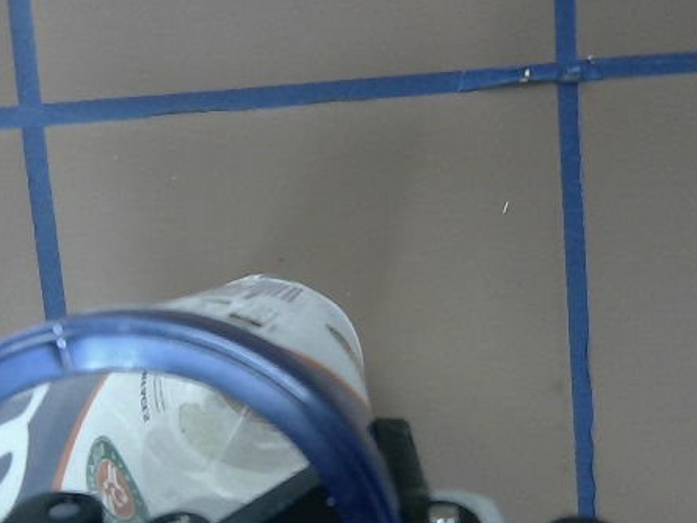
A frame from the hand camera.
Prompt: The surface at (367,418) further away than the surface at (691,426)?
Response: No

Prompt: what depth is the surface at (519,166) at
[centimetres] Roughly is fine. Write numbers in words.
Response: Thirty-four centimetres

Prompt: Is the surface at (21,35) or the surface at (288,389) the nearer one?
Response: The surface at (288,389)

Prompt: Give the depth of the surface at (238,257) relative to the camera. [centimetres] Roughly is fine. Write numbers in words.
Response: Thirty-three centimetres

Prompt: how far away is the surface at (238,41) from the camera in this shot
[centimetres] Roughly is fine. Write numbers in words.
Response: Thirty-three centimetres

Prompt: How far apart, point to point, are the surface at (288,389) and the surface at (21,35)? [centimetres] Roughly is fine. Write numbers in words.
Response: Twenty-six centimetres

